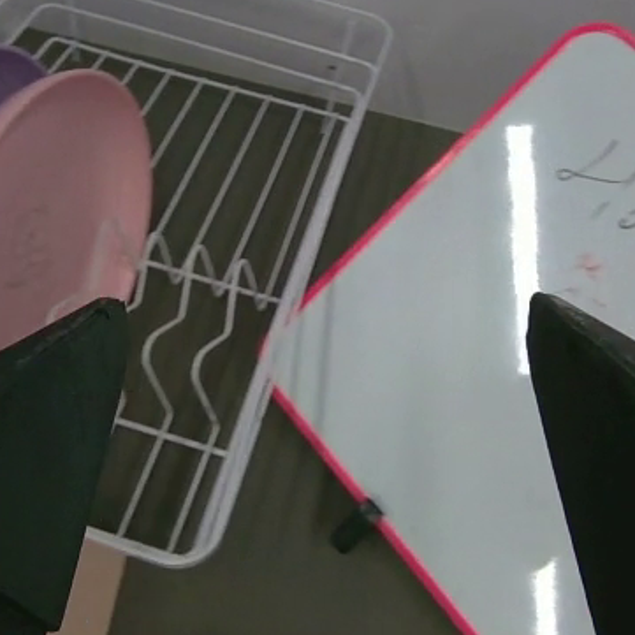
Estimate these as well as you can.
1. is the robot hand on the right or left of the pink plate located at (43, 204) in this shot?
(A) left (B) right
B
2. Along the gripper's pointing axis, does a displacement of 0.44 metres leave the fingertips short of the plane level with the pink plate located at (43, 204)?
(A) Yes (B) No
B
